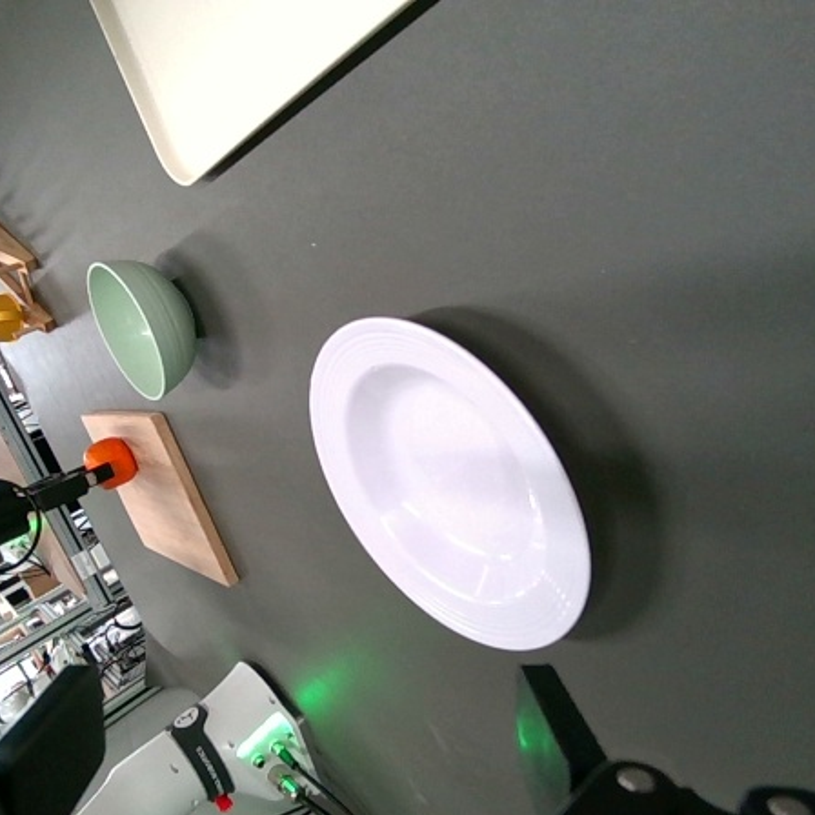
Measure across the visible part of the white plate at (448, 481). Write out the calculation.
True span ≈ 21.1 cm
Edges: (337, 334), (563, 635)
Apparent span = √((563 − 337)² + (635 − 334)²) = 376 px
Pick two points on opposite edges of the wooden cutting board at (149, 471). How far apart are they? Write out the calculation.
True span ≈ 24.3 cm
Edges: (120, 412), (198, 572)
Apparent span = √((198 − 120)² + (572 − 412)²) = 178 px
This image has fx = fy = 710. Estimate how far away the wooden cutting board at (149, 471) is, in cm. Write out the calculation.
Distance = focal length × true span / apparent span = 710 × 24.3 / 178 = 96.9 cm
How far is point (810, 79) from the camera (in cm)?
22.0
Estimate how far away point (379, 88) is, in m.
0.36
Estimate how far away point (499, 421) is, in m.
0.34
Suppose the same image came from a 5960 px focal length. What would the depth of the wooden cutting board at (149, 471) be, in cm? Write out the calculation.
Distance = focal length × true span / apparent span = 5960 × 24.3 / 178 = 813.6 cm
